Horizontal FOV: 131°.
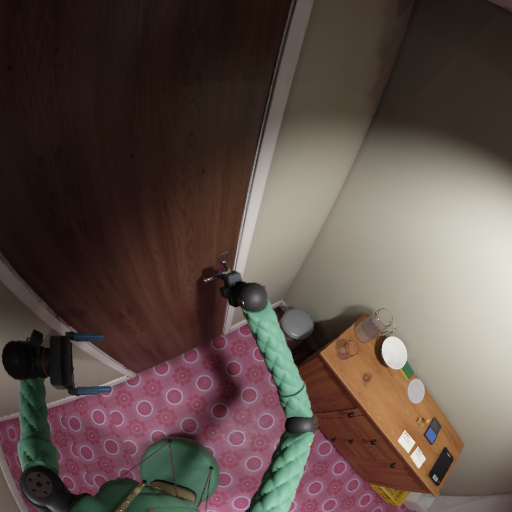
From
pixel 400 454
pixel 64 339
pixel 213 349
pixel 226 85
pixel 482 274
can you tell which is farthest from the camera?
pixel 213 349

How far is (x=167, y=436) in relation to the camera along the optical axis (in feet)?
3.725

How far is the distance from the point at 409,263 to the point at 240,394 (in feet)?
4.716

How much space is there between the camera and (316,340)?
1.734m

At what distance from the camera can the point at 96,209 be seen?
44.6 centimetres

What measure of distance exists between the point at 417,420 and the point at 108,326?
1634 mm

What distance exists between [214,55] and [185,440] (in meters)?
1.819

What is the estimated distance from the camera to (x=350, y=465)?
1.124m

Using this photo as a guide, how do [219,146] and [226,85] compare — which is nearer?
[226,85]

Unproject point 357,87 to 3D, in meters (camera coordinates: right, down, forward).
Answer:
(0.373, -0.620, 0.597)

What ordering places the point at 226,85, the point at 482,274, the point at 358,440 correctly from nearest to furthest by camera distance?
the point at 226,85 < the point at 482,274 < the point at 358,440

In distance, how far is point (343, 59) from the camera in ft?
1.559

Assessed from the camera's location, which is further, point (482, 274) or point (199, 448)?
point (199, 448)

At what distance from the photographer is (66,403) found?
1.025m

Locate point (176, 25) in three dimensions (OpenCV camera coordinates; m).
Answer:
(-0.152, -0.440, 0.242)

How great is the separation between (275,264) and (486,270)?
1113 millimetres

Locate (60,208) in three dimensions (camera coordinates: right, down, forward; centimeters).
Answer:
(-45.9, -11.1, 37.4)

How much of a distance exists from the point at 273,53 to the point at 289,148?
0.331 m

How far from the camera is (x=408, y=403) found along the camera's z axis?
83.1 cm

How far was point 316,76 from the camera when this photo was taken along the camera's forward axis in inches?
19.52

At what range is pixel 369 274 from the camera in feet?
3.661

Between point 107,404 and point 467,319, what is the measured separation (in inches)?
90.43

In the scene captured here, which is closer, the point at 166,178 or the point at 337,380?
the point at 166,178
